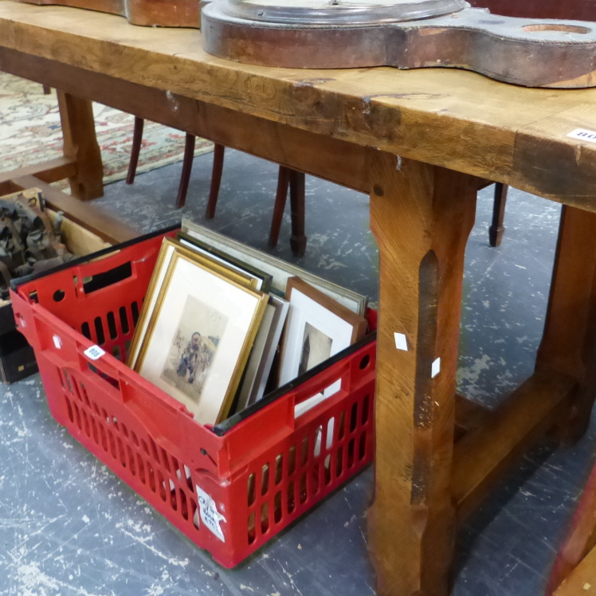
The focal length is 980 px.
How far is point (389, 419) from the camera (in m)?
1.383
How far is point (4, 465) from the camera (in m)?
1.785
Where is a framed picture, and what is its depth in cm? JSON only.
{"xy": [275, 266], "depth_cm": 185.4}
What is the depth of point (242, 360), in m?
1.744
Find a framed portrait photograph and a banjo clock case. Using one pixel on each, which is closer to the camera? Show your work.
Framed portrait photograph: at (198, 333), depth ≈ 182.6 cm
Banjo clock case: at (404, 33), depth ≈ 120.2 cm
Compare the depths: 120.2 < 182.6
Answer: banjo clock case
